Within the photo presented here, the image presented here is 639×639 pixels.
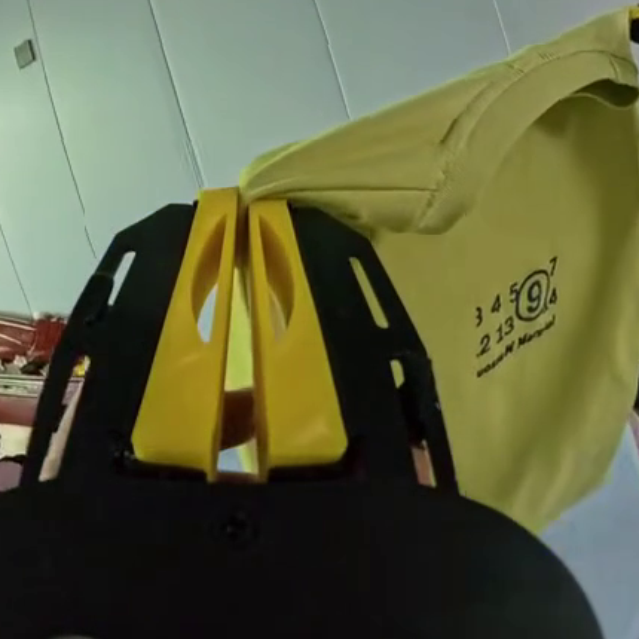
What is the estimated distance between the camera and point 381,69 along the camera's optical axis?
1.32m

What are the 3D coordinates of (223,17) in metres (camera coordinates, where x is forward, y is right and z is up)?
(1.256, -0.328, 1.117)

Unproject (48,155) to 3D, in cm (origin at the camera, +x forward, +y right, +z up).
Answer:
(159.3, -128.2, 72.7)

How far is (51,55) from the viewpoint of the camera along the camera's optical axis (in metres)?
1.35

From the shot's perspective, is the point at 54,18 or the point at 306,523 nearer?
the point at 306,523

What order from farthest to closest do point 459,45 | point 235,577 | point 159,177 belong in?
1. point 159,177
2. point 459,45
3. point 235,577

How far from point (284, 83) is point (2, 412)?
2.51 metres

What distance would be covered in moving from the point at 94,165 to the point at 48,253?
0.61 m

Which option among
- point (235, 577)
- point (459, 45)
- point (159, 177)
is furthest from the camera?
point (159, 177)

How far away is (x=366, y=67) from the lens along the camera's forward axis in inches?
51.84

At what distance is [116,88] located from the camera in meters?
1.42

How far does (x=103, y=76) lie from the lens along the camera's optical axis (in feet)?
4.57

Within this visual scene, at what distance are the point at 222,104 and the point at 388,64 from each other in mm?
656

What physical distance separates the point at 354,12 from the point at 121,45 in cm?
97.5

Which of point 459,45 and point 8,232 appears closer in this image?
point 459,45

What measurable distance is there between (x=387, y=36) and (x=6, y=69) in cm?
180.8

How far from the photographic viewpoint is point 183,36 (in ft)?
4.26

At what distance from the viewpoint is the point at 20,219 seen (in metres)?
1.79

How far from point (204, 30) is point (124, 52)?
0.38m

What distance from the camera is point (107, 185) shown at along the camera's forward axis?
5.360 ft

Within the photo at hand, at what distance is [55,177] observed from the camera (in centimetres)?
164.5

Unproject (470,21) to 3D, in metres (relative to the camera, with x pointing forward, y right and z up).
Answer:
(1.206, 0.596, 0.998)
